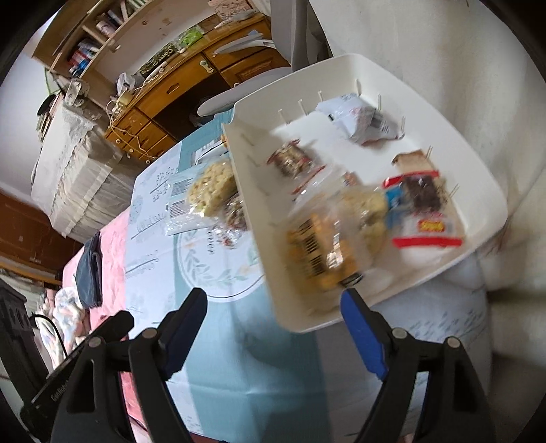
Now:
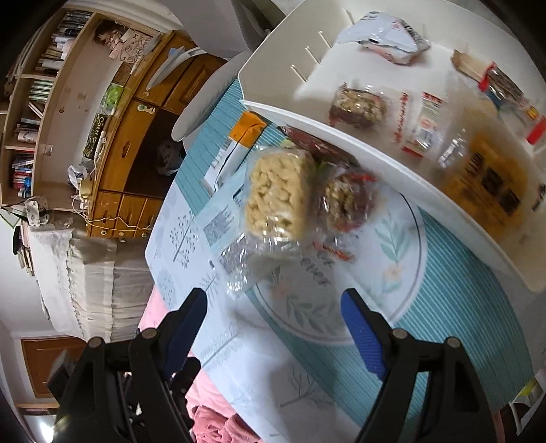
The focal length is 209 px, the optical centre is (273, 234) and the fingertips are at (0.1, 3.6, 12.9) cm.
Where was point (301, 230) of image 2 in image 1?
[209, 213]
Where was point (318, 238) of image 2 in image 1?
[220, 224]
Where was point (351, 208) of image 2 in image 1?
[239, 216]
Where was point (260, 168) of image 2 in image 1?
[212, 167]
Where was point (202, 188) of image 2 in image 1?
[190, 158]
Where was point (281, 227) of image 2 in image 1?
[200, 205]
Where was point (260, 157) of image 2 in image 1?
[216, 161]
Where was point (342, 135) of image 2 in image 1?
[242, 174]
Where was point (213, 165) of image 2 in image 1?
[203, 148]
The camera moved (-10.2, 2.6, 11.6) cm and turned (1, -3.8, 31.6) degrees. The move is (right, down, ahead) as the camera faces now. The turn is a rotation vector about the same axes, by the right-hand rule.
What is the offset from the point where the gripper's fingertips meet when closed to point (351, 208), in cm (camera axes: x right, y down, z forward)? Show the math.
In image 1: (239, 216)
Lens distortion: small
With the camera's turn undone = (239, 216) rotated by (-1, 3.8, -31.6) degrees = (249, 236)
Disparity in x = 249 − 351 = -102 px
Pixels from centre = 249 − 273 = -24 px
Depth = (focal length × move right − pixels from centre × move ahead) / disparity = (209 × (-10.2) − (-24) × 11.6) / (-102) = (-2131.8 − (-278.4)) / (-102) = -1853.4 / (-102) = 18.2 cm
Right of the camera ≈ 7.1 cm
Down from the camera ≈ -2.4 cm
From the fingertips = (right, down, depth) − fingertips = (7.1, -2.4, 18.2) − (0.1, 3.6, 12.9) = (7.0, -6.0, 5.3) cm
Between the fingers? no
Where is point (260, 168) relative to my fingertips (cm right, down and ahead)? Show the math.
In image 1: (212, 167)
Lens distortion: too large to triangulate
Depth ≈ 19.3 cm
Right of the camera ≈ -1.3 cm
Down from the camera ≈ -6.4 cm
From the fingertips = (right, down, depth) − fingertips = (-1.3, -6.4, 19.3) − (0.1, 3.6, 12.9) = (-1.4, -10.0, 6.4) cm
Between the fingers? no
